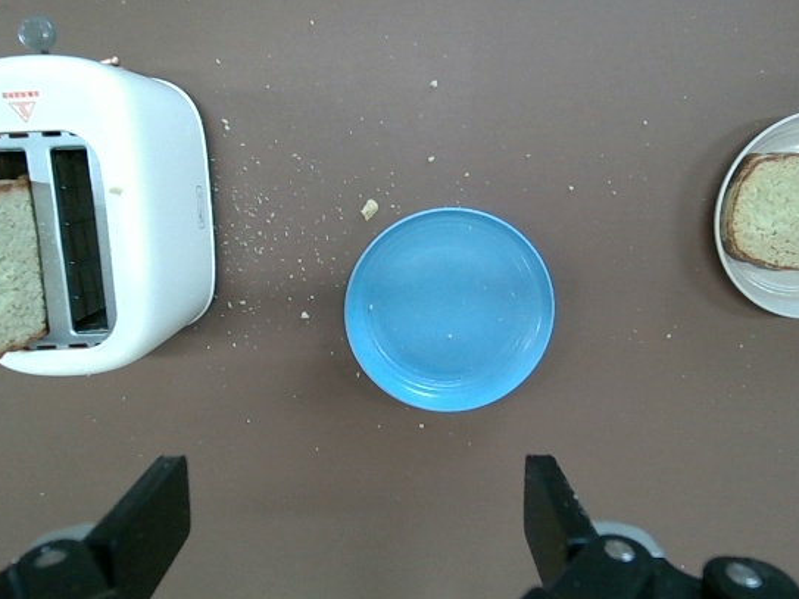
**Question:** Sharing only one half of the picture, right or left, which half would mostly show the toaster?
**Answer:** Left

**Question:** On which side of the toaster, left or right as the camera sees it, should a brace go so it doesn't tip when the gripper pushes it sideways?
**Answer:** Left

